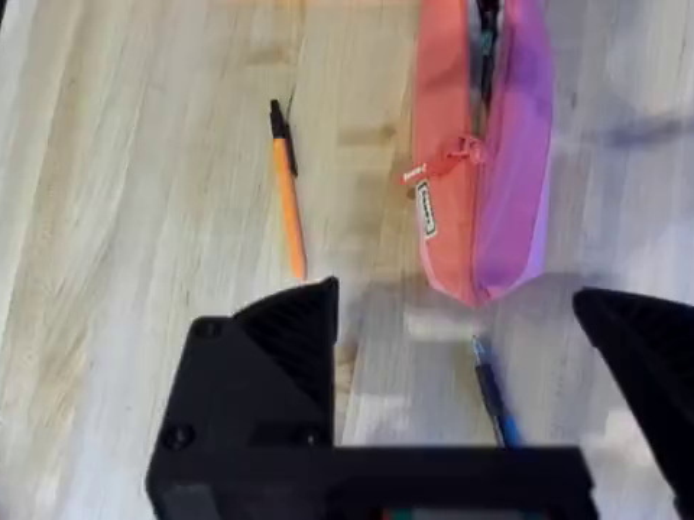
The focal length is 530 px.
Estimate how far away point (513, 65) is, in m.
0.299
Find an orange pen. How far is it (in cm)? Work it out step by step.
Pixel: (282, 150)
Endpoints: (278, 102), (296, 277)
Apparent size = √((296 − 278)² + (277 − 102)²) = 176 px
Physical size ≈ 14.2 cm
Distance = focal length × physical size / apparent size = 530 × 14.2 / 176 = 42.8 cm
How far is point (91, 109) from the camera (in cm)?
47.2
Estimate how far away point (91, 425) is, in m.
0.435
